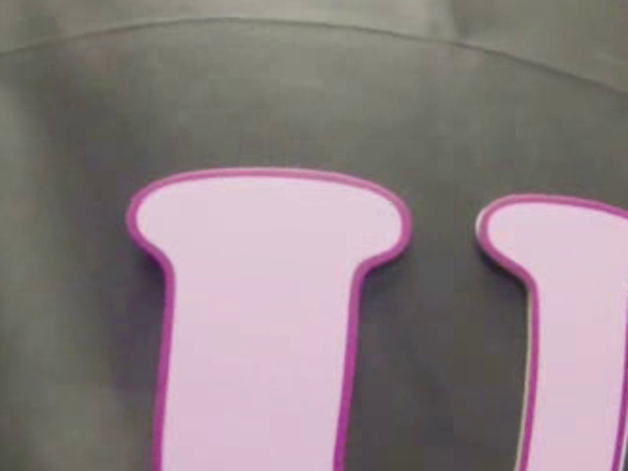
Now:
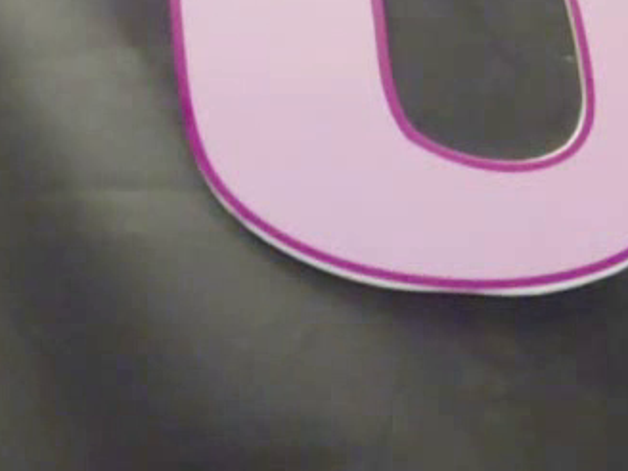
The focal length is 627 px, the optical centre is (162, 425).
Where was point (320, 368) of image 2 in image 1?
out of view
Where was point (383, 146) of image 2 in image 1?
out of view
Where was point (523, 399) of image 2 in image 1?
out of view
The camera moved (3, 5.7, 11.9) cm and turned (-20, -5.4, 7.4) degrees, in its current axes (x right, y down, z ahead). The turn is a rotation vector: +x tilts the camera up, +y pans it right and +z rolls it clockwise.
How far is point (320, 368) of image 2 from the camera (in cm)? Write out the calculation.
Same point in image 1: out of view, so can't triangulate
Depth by eye ≈ 25.2 cm
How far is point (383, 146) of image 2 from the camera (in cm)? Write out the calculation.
Same point in image 1: out of view, so can't triangulate
Depth by eye ≈ 21.0 cm
